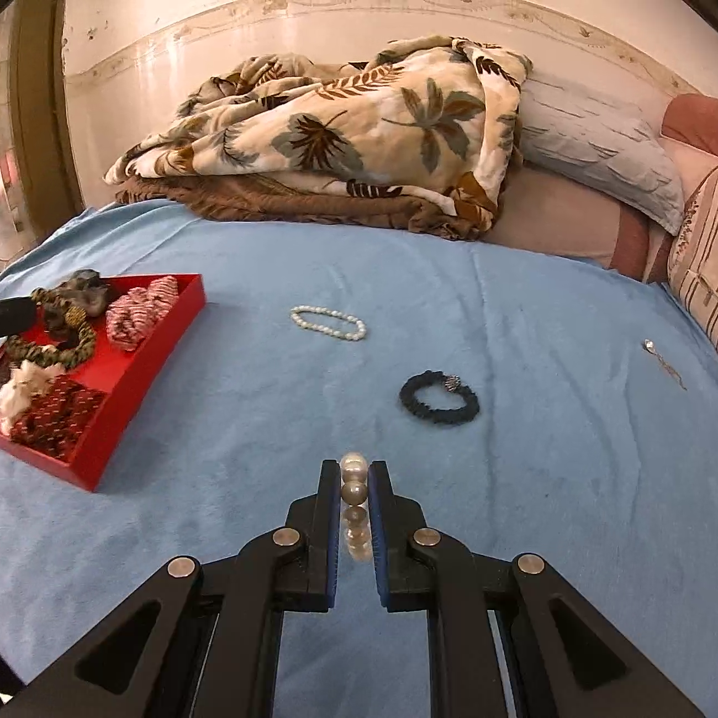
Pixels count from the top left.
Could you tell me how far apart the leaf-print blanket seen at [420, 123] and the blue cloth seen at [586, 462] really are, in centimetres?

47.9

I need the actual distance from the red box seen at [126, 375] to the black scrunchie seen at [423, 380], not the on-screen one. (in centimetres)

23.3

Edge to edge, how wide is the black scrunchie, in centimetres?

6.2

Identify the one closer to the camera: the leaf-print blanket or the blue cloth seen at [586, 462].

blue cloth

